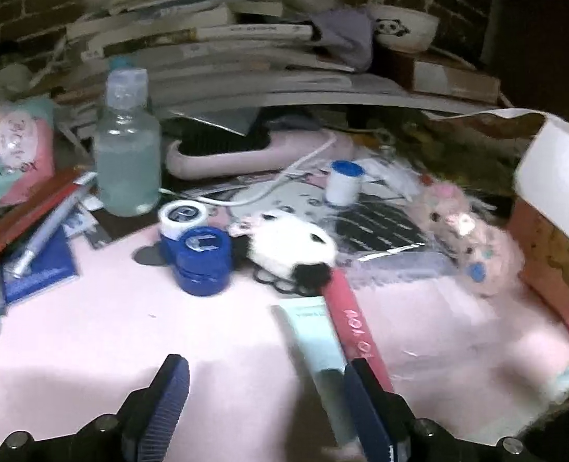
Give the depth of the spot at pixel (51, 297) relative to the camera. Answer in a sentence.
Relative to the camera, the spot at pixel (51, 297) sits at a depth of 14.6 centimeters.
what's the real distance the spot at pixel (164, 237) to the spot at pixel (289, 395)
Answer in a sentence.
The spot at pixel (289, 395) lies at a distance from the spot at pixel (164, 237) of about 11.5 centimeters.
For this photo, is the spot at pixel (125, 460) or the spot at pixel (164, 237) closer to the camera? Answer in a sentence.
Comparing how far the spot at pixel (125, 460) and the spot at pixel (164, 237) are from the camera, the nearer is the spot at pixel (125, 460).
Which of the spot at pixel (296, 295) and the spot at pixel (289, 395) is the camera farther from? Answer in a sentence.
Depth comparison of the spot at pixel (296, 295) and the spot at pixel (289, 395): the farther is the spot at pixel (296, 295).
